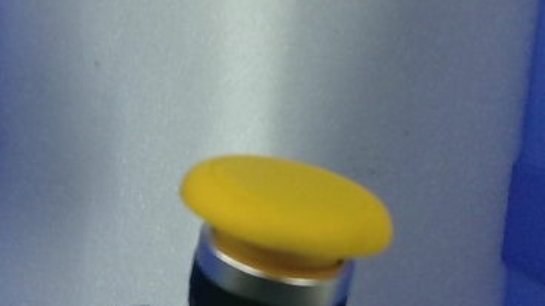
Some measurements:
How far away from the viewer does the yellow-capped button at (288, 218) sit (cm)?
13.3 cm

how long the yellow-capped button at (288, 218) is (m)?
0.044 m

